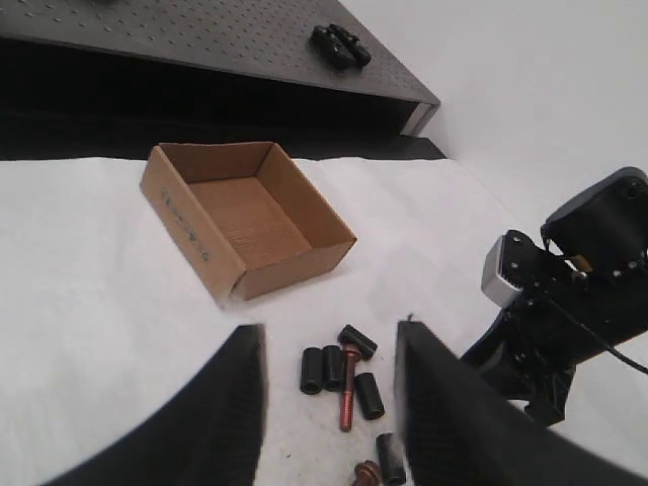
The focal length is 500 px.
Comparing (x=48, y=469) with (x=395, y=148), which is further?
(x=395, y=148)

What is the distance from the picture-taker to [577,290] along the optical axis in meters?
0.351

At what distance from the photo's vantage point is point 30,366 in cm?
30.6

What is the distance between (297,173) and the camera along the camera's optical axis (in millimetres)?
526

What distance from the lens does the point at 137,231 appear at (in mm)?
425

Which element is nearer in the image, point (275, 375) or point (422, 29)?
point (275, 375)

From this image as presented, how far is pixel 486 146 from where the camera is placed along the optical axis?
888 mm

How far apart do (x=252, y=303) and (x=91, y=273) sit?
0.129m

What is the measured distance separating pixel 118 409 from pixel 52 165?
227 millimetres

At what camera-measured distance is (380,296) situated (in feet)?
1.724

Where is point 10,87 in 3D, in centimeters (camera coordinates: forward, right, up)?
(47.3, -29.4, 12.5)

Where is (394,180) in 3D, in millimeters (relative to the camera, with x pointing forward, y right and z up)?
(737, 103, 60)

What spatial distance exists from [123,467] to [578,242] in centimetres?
33.6

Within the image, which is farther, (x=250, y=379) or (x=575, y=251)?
(x=575, y=251)

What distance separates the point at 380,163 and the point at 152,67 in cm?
35.4

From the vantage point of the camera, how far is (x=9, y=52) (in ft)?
1.490

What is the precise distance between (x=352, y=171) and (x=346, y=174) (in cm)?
1.9

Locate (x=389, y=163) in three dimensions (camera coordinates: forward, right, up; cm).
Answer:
(77.1, 10.0, 8.9)

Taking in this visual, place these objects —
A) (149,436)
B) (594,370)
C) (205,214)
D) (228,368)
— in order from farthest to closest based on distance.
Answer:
(594,370) → (205,214) → (228,368) → (149,436)

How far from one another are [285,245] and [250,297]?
0.292 ft

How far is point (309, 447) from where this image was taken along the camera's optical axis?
0.361 meters

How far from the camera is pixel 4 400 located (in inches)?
11.23

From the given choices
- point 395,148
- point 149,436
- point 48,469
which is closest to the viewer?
point 149,436
